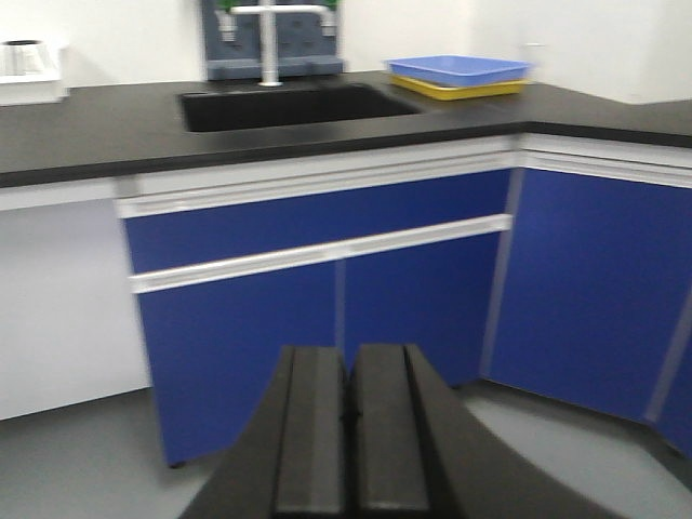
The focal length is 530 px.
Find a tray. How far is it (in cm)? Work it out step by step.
Pixel: (426, 70)
Edge pixels: (390, 70), (527, 70)
Size in the image = 527 - 390 = 137 px
Actual size ≈ 33.8 cm
Distance from the camera = focal length * actual size / size in the image = 530 * 33.8 / 137 = 130.8 cm
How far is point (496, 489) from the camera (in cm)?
6.9
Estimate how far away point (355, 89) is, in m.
1.456
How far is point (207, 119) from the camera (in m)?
1.368
